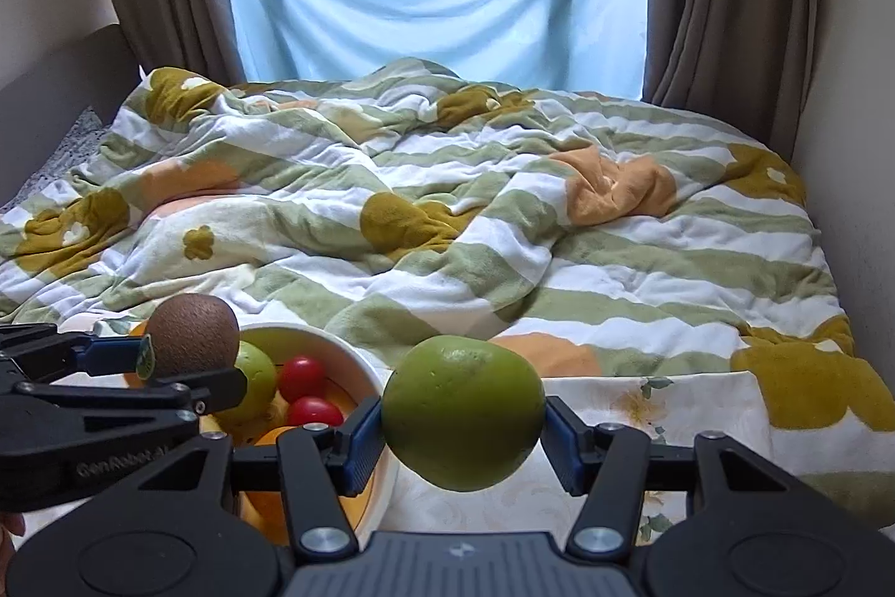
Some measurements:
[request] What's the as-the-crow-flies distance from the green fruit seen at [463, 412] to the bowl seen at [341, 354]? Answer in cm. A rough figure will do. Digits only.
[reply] 19
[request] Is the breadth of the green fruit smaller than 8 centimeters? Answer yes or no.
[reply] Yes
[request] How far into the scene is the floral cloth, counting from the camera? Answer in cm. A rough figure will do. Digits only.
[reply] 28
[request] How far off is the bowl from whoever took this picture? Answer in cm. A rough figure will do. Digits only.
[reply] 29
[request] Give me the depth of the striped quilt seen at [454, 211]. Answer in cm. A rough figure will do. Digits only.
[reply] 74
